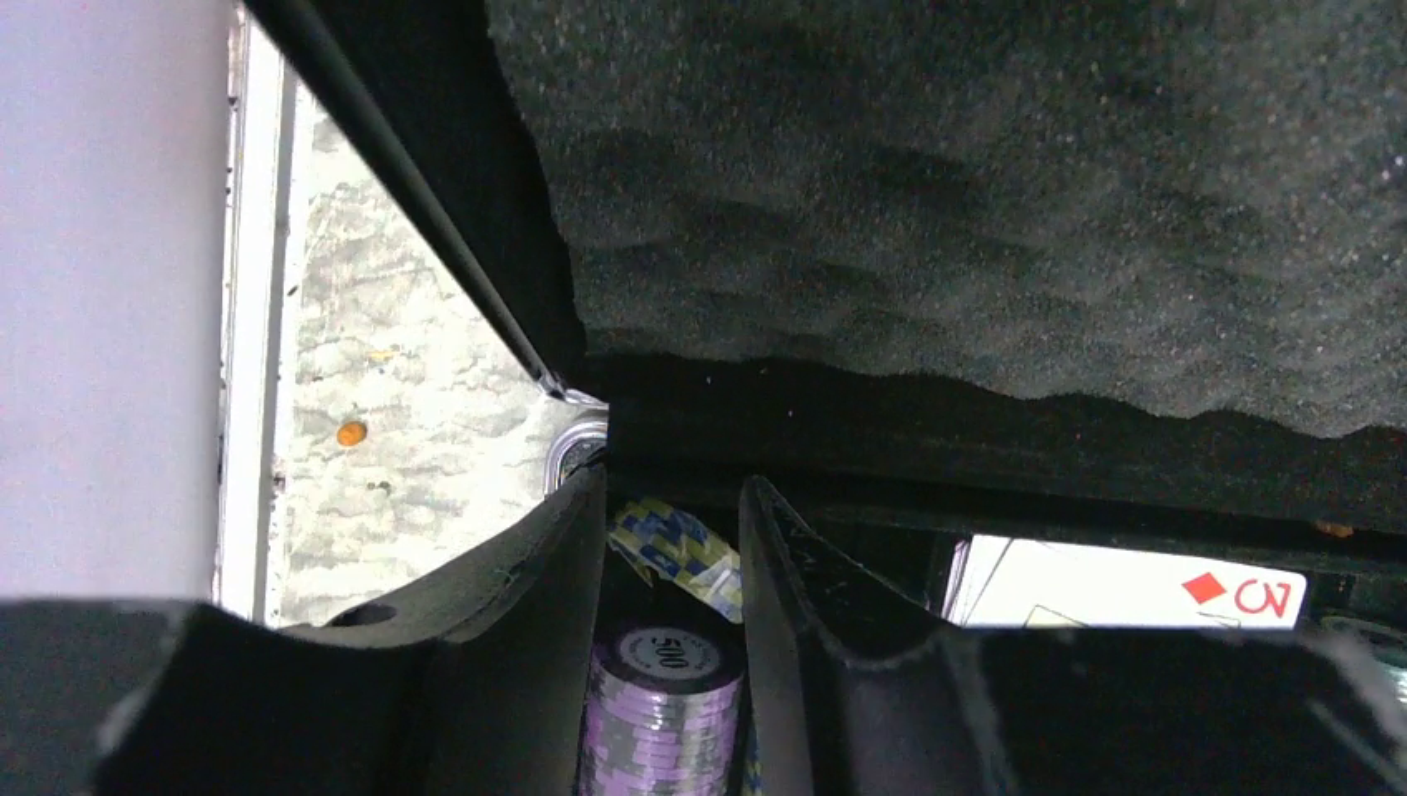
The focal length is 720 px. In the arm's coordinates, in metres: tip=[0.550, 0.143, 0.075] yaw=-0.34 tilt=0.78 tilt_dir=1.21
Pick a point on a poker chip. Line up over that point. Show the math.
Poker chip: at (666, 672)
Where the gripper would land: (674, 471)
Gap right in the picture ~ -0.002 m
Gap up in the picture ~ -0.052 m
Picture right, in the arm's axes = (cos(yaw), sin(yaw)) = (cos(-0.34), sin(-0.34)) = (0.943, -0.333)
Picture up, in the arm's axes = (-sin(yaw), cos(yaw)) = (0.333, 0.943)
Move = gap right * picture right + gap up * picture up = -0.002 * (0.943, -0.333) + (-0.052) * (0.333, 0.943) = (-0.019, -0.048) m
Target = tip + move = (0.550, 0.143) + (-0.019, -0.048) = (0.531, 0.095) m
Length of the move = sqrt((-0.019)**2 + (-0.048)**2) = 0.052 m
Lined up before moving (within 0.02 m)? 0.052 >= 0.02, so no
